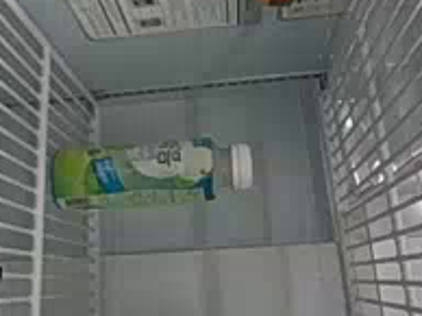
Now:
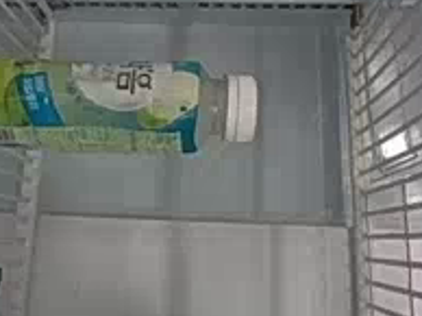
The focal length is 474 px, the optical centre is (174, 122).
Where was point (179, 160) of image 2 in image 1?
[204, 206]
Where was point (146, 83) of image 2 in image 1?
[177, 158]
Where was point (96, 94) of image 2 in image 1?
[145, 168]
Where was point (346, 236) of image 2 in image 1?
[336, 249]
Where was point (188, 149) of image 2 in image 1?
[209, 198]
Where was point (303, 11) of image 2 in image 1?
[283, 82]
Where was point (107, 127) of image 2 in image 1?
[154, 189]
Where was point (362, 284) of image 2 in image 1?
[350, 284]
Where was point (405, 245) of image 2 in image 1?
[369, 248]
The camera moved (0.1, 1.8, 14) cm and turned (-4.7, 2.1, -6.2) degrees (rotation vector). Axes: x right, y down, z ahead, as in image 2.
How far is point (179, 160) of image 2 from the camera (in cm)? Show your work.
In image 1: (204, 206)
Lens distortion: small
Corrected for the turn = (204, 206) rotated by (4.7, -2.1, 6.2) degrees = (179, 168)
Shift in y = 168 − 160 = 8 px, too small to triangulate
Depth by eye ≈ 42.6 cm
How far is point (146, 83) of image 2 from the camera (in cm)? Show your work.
In image 1: (177, 158)
Lens distortion: small
Corrected for the turn = (177, 158) rotated by (4.7, -2.1, 6.2) degrees = (158, 118)
Shift in y = 118 − 83 = 35 px
Pixels from centre = 118 − 122 = -4 px
Depth = (focal length × move down − pixels from centre × move ahead) ÷ shift = (474 × 1.8 − (-4) × 14) ÷ 35 = (853.2 − (-56)) ÷ 35 = 909.2 ÷ 35 = 26.0 cm
